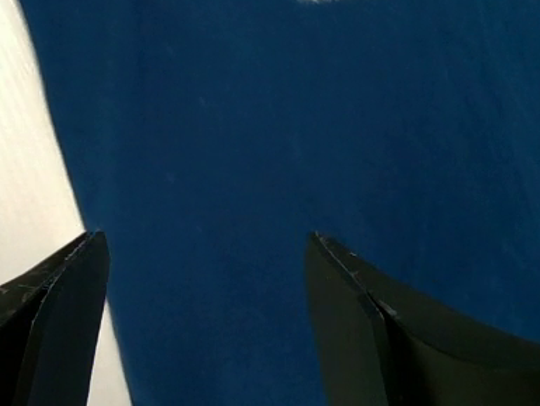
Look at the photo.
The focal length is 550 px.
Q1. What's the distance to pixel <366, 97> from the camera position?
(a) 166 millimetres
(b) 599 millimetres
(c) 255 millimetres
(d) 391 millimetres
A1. (c)

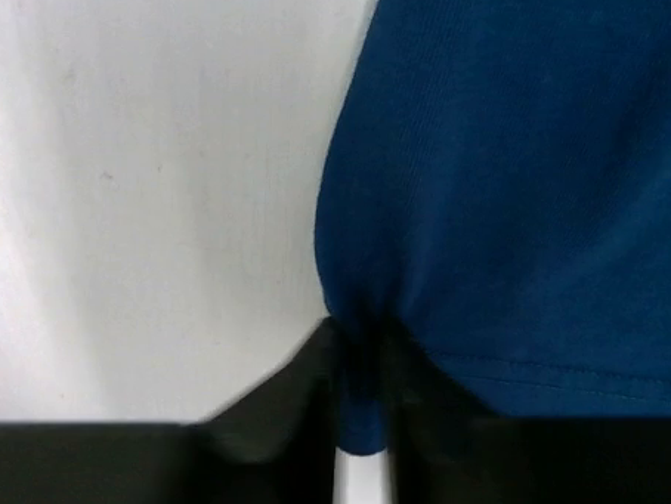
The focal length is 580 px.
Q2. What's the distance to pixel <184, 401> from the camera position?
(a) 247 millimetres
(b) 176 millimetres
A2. (b)

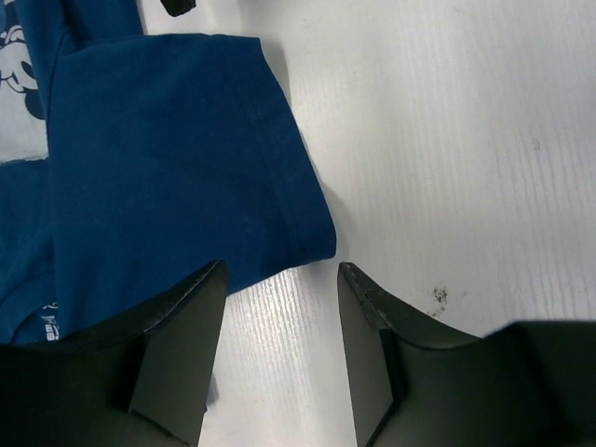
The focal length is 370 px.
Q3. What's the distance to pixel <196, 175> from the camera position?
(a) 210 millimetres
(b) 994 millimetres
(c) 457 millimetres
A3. (a)

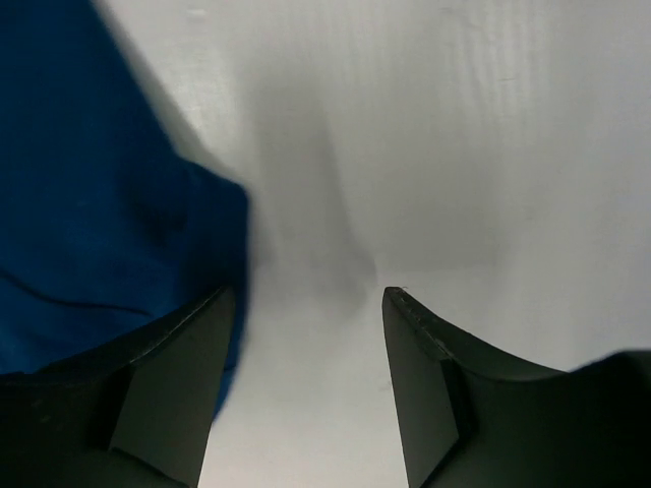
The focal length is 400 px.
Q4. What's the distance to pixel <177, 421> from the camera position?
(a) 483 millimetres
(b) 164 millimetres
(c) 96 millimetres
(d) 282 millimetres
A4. (c)

